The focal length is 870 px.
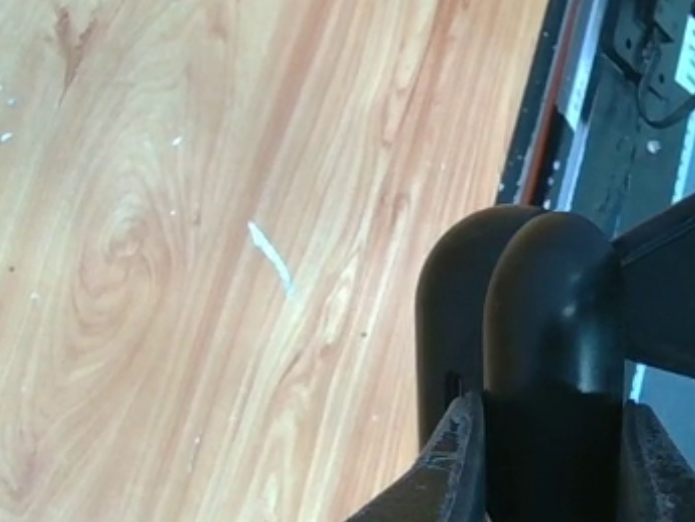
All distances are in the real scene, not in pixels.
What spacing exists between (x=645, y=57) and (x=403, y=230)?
0.213m

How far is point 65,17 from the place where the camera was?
306 mm

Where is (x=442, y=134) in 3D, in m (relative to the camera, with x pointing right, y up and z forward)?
(0.045, 0.059, 0.409)

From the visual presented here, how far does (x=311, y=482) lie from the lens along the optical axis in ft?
1.206

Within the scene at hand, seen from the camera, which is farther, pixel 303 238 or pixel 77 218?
pixel 303 238

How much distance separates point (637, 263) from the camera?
134mm

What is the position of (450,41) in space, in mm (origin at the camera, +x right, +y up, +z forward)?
(49, 102, 412)

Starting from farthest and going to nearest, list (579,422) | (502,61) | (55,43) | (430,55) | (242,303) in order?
(502,61)
(430,55)
(242,303)
(55,43)
(579,422)

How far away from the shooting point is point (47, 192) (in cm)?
30.3

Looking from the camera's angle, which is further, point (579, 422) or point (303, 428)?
point (303, 428)

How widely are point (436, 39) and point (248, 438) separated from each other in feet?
0.636

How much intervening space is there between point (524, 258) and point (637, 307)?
21 mm

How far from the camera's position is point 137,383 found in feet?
1.058

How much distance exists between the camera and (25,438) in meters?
0.300

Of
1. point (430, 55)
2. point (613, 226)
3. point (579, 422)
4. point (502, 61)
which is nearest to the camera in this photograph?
point (579, 422)

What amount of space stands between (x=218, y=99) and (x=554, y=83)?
201 mm

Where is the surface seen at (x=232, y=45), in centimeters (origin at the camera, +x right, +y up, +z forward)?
(-3.9, 7.8, 34.2)

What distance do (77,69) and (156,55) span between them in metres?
0.027

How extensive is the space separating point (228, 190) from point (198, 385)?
0.072 m

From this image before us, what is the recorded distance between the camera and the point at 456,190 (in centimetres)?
41.7

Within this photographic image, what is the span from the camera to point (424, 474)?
107 millimetres

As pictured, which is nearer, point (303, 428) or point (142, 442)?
point (142, 442)

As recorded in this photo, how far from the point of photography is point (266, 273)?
1.157ft
